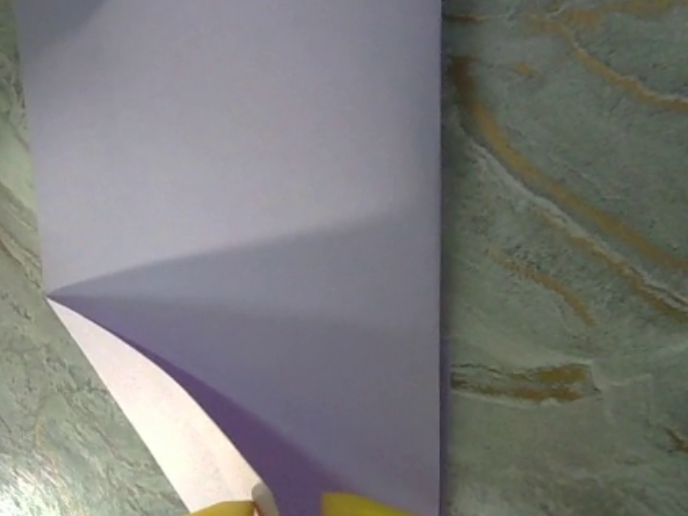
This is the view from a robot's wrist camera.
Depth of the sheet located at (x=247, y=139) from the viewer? Close to 12.0 cm.
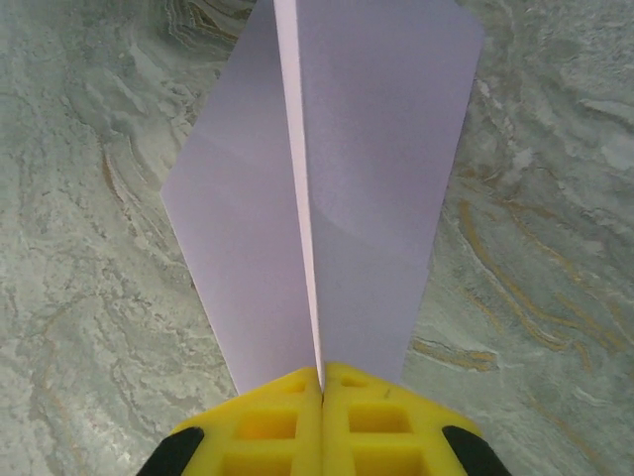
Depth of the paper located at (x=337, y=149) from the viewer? Close to 13.7 cm.
